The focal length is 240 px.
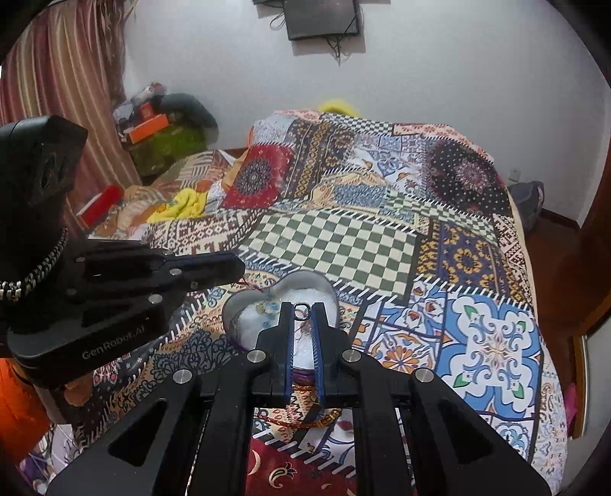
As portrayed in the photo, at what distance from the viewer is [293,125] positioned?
606mm

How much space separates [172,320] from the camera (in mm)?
234

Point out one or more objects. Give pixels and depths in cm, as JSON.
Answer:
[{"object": "heart-shaped tin", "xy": [322, 287], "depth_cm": 20.9}, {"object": "bed", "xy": [336, 240], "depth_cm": 28.5}]

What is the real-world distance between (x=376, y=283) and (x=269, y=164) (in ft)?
1.54

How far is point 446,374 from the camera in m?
0.15

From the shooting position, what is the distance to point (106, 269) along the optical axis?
0.364ft

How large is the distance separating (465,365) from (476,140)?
4.746ft

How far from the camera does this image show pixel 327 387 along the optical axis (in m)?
0.07

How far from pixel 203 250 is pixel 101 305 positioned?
0.24 metres

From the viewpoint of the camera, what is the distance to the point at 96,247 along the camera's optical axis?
0.12 metres

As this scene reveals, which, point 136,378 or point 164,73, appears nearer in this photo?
point 136,378

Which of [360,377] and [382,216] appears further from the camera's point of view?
[382,216]

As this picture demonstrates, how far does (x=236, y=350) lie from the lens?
0.20 meters

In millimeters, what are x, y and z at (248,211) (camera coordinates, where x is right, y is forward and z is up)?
(-75, 353, 62)

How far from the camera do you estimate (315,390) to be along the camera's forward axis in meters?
0.16

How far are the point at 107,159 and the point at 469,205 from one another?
2.12 metres

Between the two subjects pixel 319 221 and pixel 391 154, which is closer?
pixel 319 221

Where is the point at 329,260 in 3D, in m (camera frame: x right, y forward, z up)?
(0.036, 0.268, -0.010)
